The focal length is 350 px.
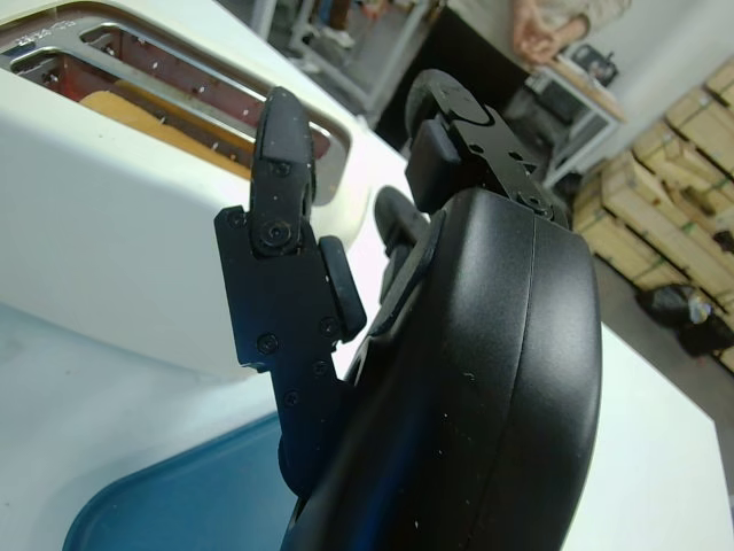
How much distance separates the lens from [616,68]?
9.719 ft

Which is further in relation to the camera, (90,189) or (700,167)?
(700,167)

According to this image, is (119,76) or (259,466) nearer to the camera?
(119,76)

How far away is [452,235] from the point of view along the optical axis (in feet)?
0.230

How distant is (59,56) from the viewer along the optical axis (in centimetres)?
15.5

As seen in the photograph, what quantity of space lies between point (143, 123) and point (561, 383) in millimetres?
193

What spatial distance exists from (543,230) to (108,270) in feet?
0.628

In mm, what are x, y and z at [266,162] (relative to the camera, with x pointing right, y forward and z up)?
(-21, 81, 26)

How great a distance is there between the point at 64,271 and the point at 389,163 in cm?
43.6

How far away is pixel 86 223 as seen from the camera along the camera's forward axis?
0.498 feet

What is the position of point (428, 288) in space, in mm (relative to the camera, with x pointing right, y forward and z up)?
(13, 65, -3)

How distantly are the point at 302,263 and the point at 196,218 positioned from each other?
9.1 cm

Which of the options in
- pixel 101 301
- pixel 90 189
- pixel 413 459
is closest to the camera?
pixel 413 459

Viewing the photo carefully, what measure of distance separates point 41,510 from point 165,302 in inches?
4.94

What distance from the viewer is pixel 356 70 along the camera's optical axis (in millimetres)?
2371

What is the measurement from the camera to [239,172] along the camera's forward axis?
0.176 m

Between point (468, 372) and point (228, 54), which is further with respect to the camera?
point (228, 54)

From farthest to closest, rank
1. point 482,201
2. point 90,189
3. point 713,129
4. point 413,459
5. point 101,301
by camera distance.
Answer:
point 713,129, point 101,301, point 90,189, point 482,201, point 413,459

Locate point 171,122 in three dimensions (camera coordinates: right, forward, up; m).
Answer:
(-0.093, 0.171, 0.074)

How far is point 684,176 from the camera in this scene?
2323mm

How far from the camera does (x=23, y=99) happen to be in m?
0.125

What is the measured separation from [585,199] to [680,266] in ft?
2.732

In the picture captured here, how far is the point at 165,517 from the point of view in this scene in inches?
7.51
